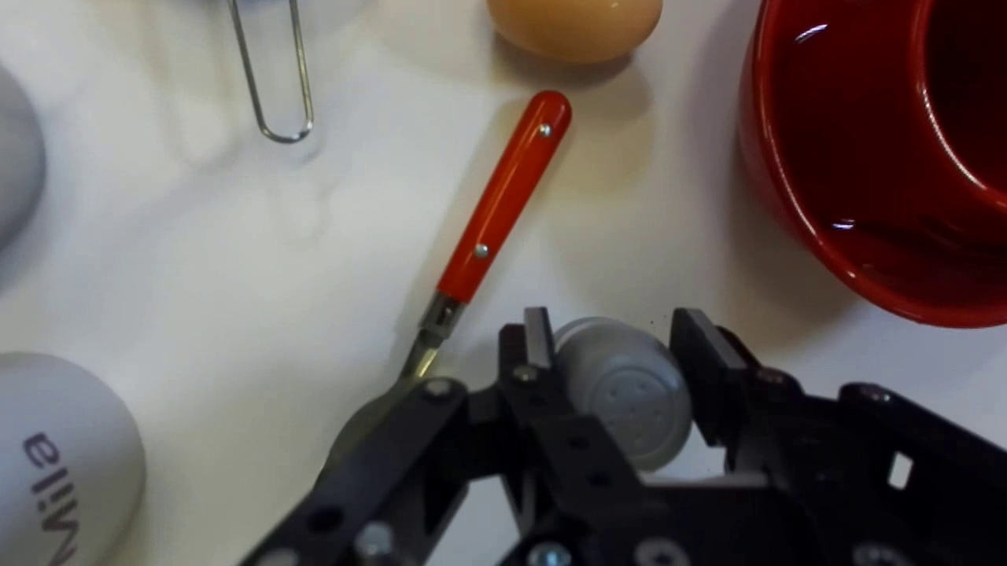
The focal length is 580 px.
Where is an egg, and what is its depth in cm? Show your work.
Location: (571, 30)
Edges: (498, 31), (651, 31)
Size in the image = 651 - 498 = 153 px
True size ~ 5.6 cm
Depth = focal length * true size / size in the image = 580 * 5.6 / 153 = 21.2 cm
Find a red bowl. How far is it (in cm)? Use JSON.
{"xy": [928, 273], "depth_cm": 20.9}
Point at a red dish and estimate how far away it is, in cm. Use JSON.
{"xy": [872, 126], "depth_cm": 17.8}
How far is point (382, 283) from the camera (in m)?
0.221
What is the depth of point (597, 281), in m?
0.237
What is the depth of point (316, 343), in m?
0.217
